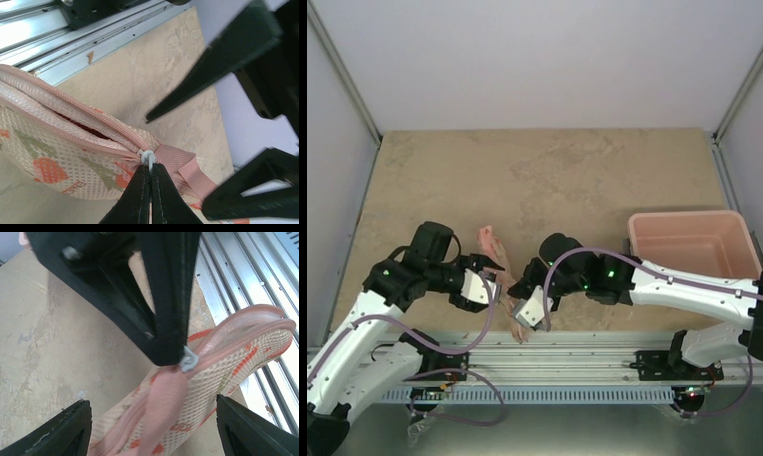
Input: Under 4.6 inches from the camera, the bag seen at (224,358)? (yes/no)
Output: yes
Input: Estimate depth: pixel (146,368). Answer in inches. Digits only.
Output: 12.1
Input: When you look at this picture and think about how far things are from the camera, which would you say is nearer, pixel (271,260) or pixel (274,390)?
Output: pixel (274,390)
Input: Which is farther out, pixel (34,286) or pixel (163,424)?
Output: pixel (34,286)
Input: How much farther off is pixel (8,391) than pixel (62,277)? Answer in inches. Digits only.
Output: 14.4
Input: How far apart, point to point, are the bag seen at (224,358) and pixel (271,260)? Answer in inches. Digits only.
Output: 10.6
